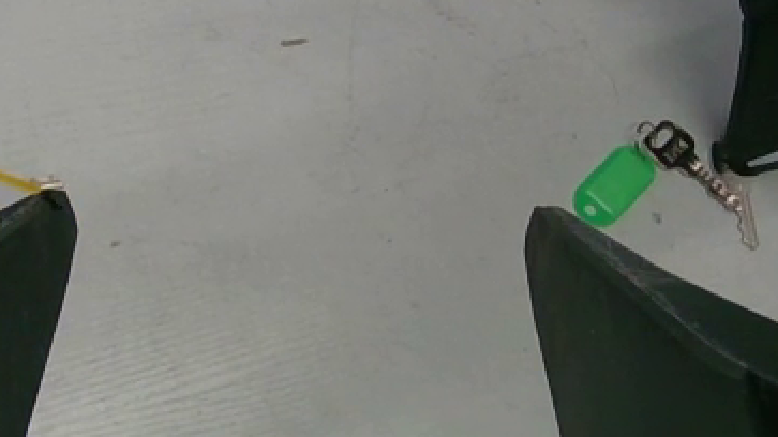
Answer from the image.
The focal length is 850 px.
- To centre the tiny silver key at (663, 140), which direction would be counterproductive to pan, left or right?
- Left
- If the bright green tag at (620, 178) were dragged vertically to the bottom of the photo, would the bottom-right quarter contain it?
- Yes
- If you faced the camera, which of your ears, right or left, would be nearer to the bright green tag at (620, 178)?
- Left
